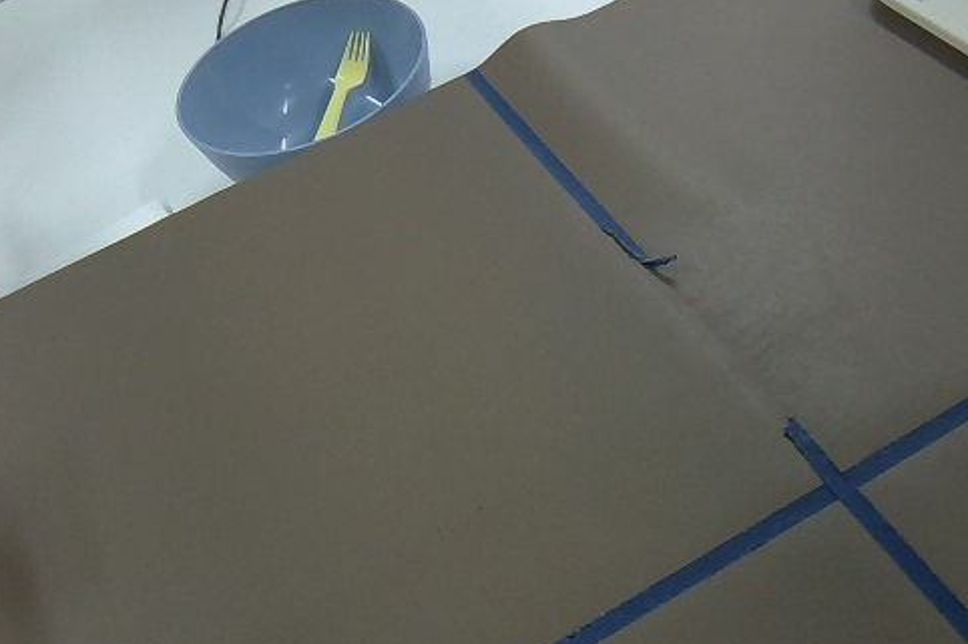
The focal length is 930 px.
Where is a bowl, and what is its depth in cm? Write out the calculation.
Location: (254, 99)
Endpoints: (183, 132), (419, 16)
Span in pixels = √((419 - 183)² + (132 - 16)²) = 263 px
True span ≈ 19.6 cm
Depth = focal length · true span / span in pixels = 930 · 19.6 / 263 = 69.3 cm
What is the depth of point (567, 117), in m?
0.593
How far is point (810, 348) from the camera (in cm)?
45.6
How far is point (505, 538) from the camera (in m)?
0.427
